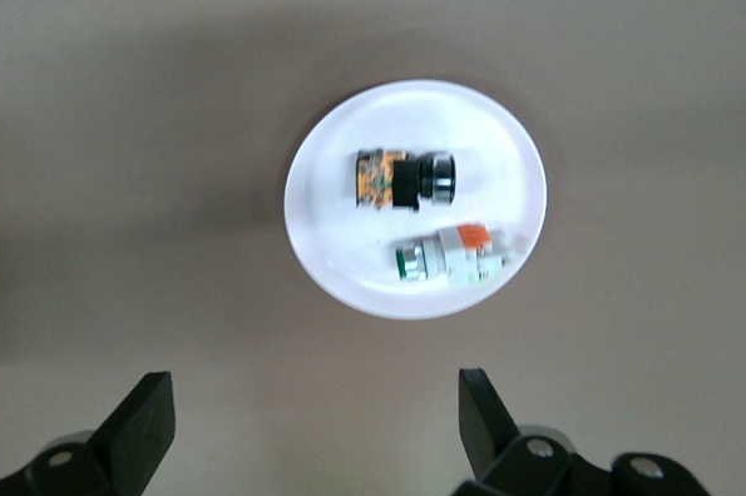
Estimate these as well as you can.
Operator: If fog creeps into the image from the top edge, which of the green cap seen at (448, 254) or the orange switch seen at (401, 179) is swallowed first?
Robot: the orange switch
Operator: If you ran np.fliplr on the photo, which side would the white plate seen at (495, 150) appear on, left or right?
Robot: left
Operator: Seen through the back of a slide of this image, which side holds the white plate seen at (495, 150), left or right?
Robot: left
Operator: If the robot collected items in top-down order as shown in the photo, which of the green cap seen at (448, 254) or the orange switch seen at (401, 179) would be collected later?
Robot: the green cap
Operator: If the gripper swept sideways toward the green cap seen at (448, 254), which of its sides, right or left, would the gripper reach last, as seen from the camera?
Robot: right
